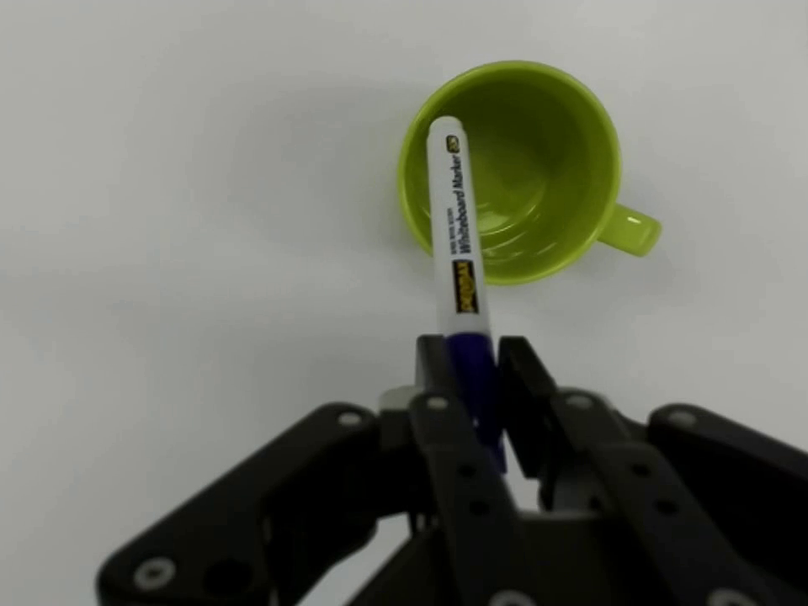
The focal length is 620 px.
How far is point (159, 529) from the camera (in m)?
0.092
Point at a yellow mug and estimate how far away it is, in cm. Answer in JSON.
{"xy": [547, 160], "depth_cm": 29.7}
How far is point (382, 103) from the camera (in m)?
0.322
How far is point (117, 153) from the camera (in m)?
0.334
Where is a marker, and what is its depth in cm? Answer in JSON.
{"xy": [458, 227], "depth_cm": 18.8}
